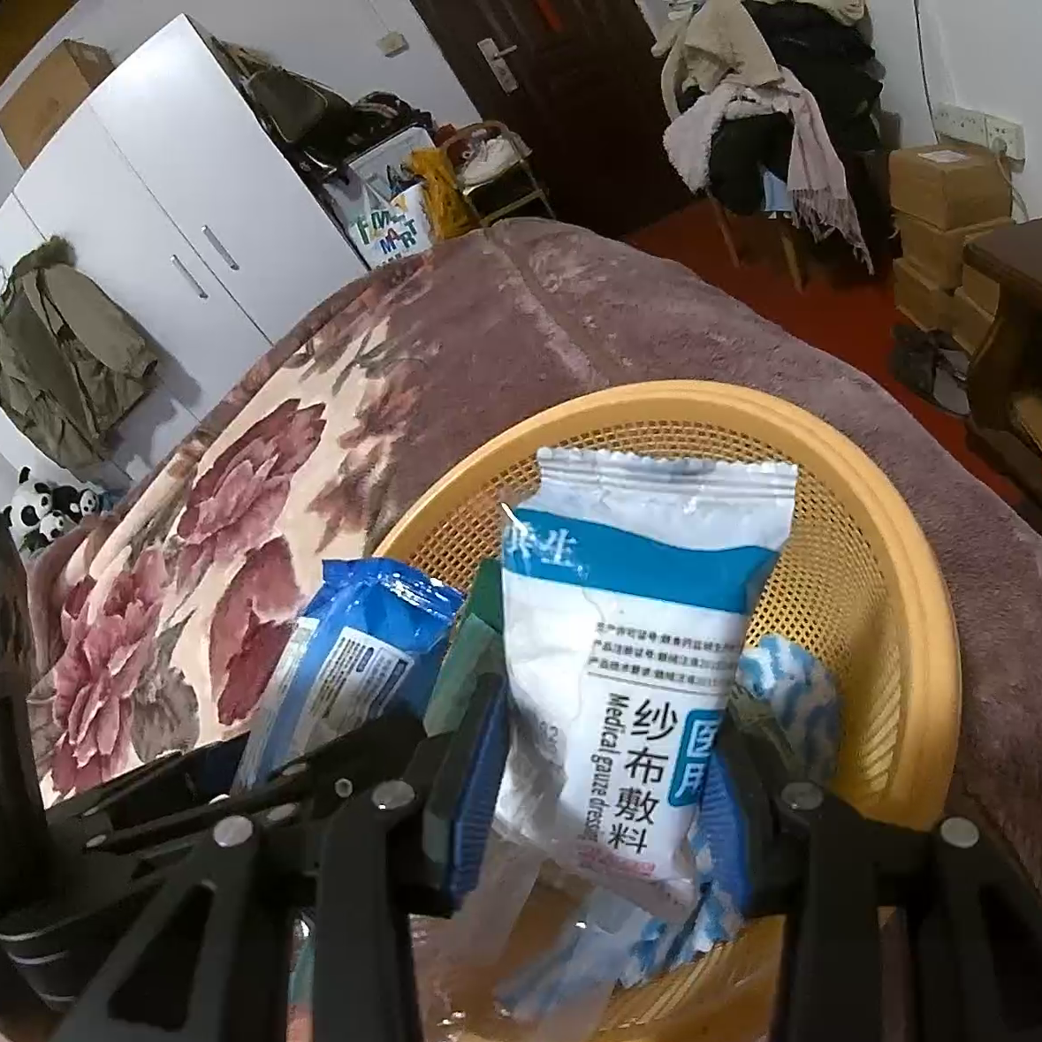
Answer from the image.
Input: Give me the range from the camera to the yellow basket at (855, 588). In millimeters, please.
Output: It's roughly 175 mm from the lens.
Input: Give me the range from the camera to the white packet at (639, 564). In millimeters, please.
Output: It's roughly 96 mm from the lens.
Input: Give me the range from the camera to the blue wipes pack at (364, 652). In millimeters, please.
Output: It's roughly 154 mm from the lens.
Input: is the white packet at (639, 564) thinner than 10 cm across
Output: yes
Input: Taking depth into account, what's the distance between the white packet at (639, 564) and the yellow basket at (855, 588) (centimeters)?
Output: About 11.5 cm, straight-line.
